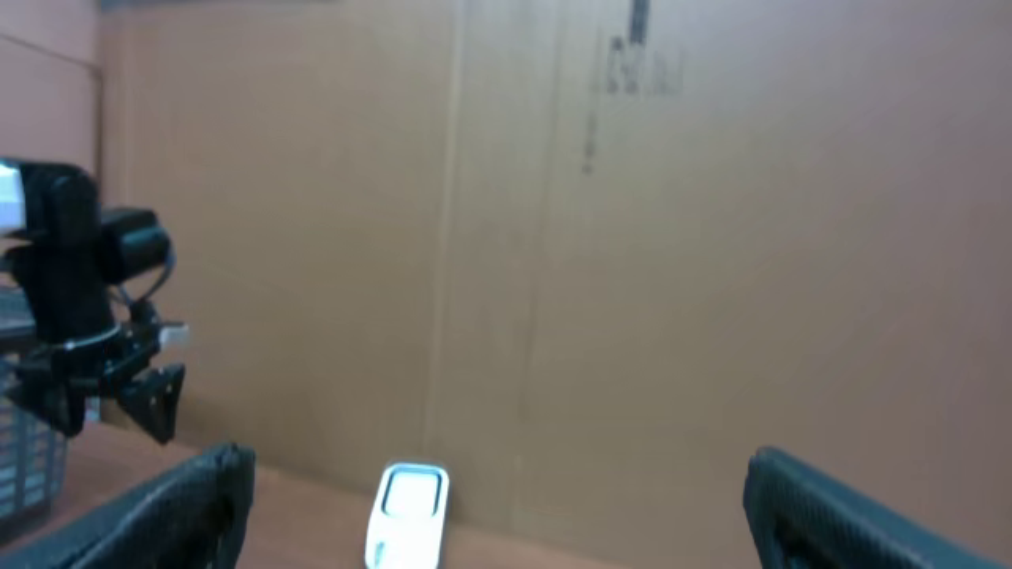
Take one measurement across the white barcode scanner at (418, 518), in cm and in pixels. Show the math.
Real size ≈ 9.1 cm
Endpoints: (372, 512), (444, 522)
Size in pixels = √((444 - 372)² + (522 - 512)²) = 73 px
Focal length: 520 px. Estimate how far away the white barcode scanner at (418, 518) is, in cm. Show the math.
Distance = focal length · real size / size in pixels = 520 · 9.1 / 73 = 64.8 cm
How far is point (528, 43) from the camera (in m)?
0.657
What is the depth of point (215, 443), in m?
0.911
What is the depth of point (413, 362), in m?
0.760
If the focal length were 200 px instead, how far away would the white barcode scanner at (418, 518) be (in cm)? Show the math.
Distance = focal length · real size / size in pixels = 200 · 9.1 / 73 = 24.9 cm
